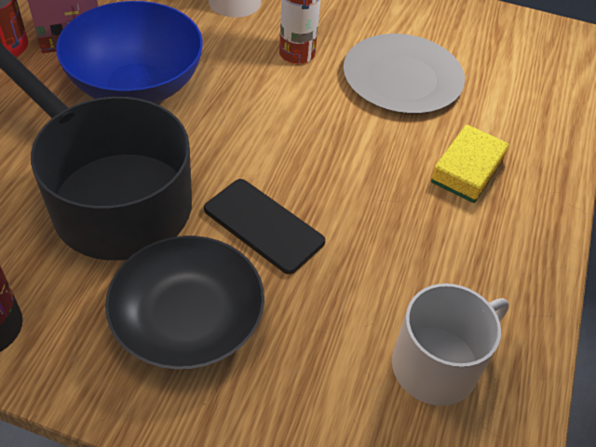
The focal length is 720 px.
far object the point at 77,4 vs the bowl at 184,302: point at 77,4
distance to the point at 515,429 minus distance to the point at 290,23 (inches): -10.9
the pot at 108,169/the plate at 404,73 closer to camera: pot
